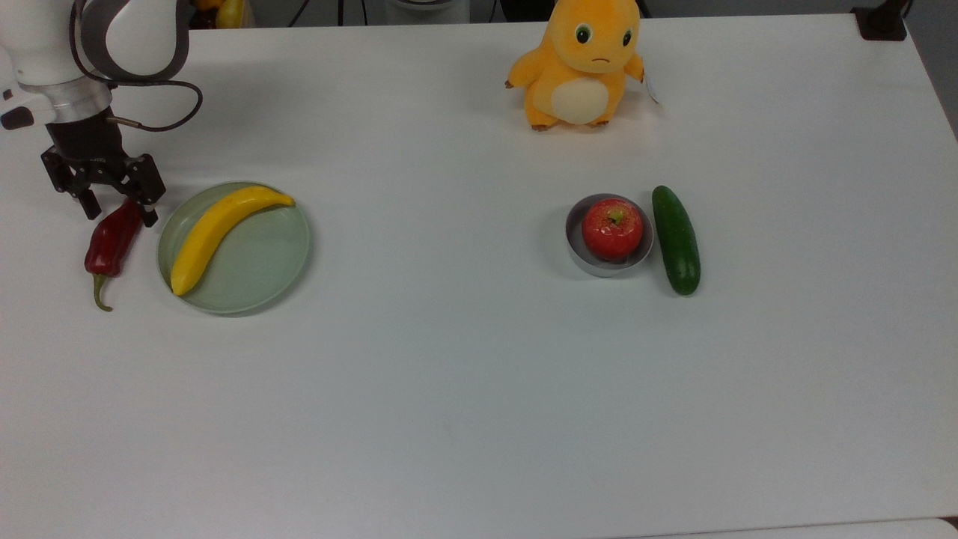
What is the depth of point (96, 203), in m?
0.915
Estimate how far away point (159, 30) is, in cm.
68.0
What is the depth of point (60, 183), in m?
0.873
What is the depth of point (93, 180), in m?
0.860
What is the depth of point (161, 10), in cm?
67.5
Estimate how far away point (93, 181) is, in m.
0.860
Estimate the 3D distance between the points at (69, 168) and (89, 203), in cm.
5.1
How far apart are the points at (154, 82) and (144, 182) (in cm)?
16.8
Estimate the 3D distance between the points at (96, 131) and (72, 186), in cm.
12.2
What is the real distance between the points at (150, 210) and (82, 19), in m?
0.267
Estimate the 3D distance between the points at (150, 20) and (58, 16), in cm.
11.7
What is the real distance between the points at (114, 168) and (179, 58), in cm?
20.9
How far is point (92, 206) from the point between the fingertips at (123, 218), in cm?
4.3
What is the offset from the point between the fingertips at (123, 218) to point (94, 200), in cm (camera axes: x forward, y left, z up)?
-0.4, 3.8, 2.4
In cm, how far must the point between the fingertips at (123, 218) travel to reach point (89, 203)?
4.5
